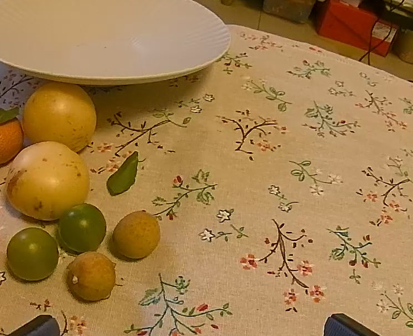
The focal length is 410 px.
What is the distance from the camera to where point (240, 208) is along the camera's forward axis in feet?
0.858

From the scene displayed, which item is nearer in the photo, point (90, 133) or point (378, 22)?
point (90, 133)

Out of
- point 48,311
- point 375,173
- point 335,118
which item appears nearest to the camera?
point 48,311

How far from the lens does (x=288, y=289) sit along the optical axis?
22.9cm

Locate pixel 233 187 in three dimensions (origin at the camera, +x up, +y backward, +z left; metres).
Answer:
(-0.013, -0.273, -0.018)

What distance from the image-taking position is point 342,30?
1.119 metres

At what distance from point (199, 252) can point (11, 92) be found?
20.4 cm

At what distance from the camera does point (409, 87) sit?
426mm

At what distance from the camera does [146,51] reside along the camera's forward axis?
14.15 inches

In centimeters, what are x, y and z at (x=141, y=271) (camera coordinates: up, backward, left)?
(-5.8, -22.6, 3.7)

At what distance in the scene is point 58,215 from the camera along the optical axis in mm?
227

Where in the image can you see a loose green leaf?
(123, 175)

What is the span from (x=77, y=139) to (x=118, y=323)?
122 millimetres

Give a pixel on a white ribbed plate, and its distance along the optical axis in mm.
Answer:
[103,32], 369 mm

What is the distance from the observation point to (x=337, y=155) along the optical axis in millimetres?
315

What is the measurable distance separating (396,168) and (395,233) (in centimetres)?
7.3

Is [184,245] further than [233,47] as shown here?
No

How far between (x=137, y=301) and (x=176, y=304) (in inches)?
0.85

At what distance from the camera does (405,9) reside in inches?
40.02
